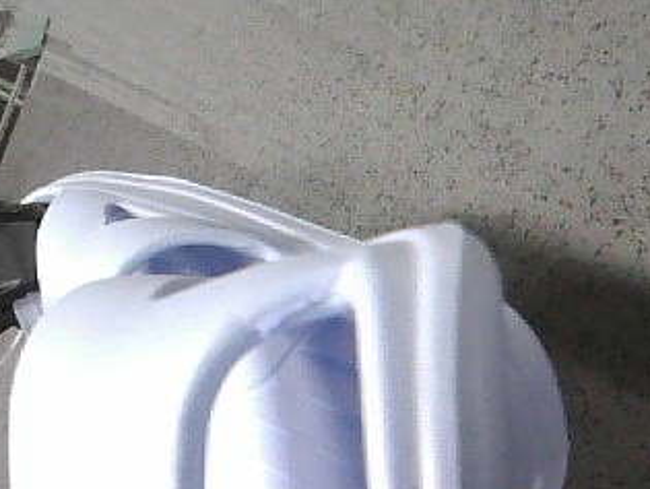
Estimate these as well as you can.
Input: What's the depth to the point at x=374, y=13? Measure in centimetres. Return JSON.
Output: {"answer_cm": 58.1}
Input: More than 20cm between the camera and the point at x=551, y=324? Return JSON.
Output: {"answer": true}
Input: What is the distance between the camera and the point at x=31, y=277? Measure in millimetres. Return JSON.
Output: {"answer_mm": 421}
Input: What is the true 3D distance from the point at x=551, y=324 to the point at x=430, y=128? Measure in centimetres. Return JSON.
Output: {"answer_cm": 15.0}
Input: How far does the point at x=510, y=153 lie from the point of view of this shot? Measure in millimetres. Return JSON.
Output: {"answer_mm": 426}
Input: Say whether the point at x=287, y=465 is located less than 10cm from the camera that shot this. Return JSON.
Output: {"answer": false}
